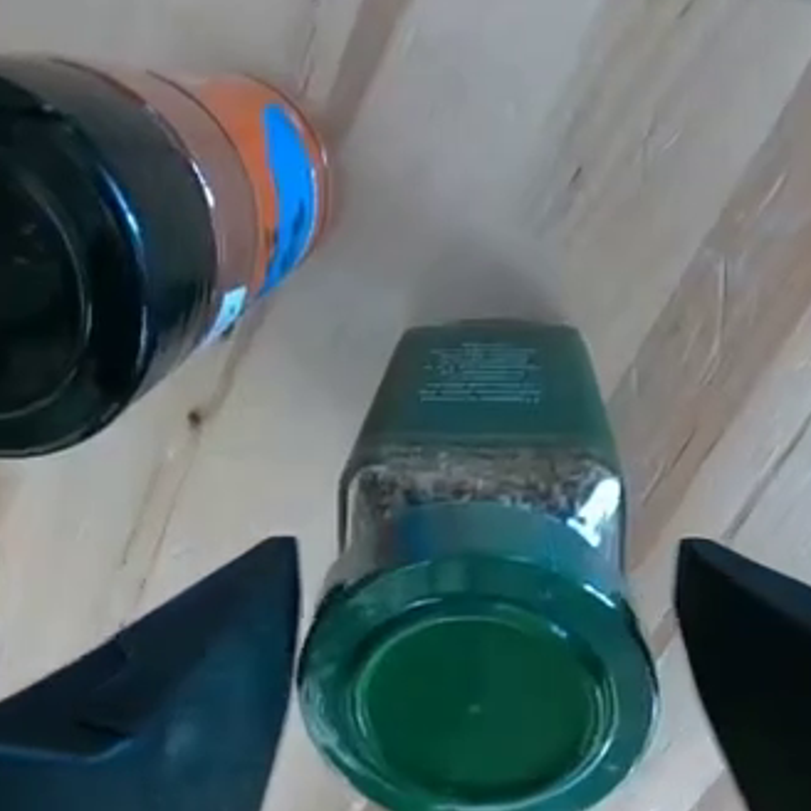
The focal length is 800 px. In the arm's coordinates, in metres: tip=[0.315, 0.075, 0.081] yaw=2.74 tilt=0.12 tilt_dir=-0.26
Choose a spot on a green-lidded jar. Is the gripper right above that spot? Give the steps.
Green-lidded jar: at (478, 673)
Spot straight below the gripper: (493, 569)
Offset right in the picture ≈ -0.001 m
Offset up in the picture ≈ -0.003 m
Picture right, in the arm's axes = (cos(yaw), sin(yaw)) = (cos(2.74), sin(2.74)) = (-0.920, 0.391)
Picture up, in the arm's axes = (-sin(yaw), cos(yaw)) = (-0.391, -0.920)
Move = offset right × picture right + offset up × picture up = -0.001 × (-0.920, 0.391) + (-0.003) × (-0.391, -0.920) = (0.002, 0.002) m
Target = tip + move = (0.315, 0.075) + (0.002, 0.002) = (0.317, 0.077) m
Distance to move = √(0.002² + 0.002²) = 0.003 m
Lined up (within 0.02 m)? 0.003 < 0.02, so yes
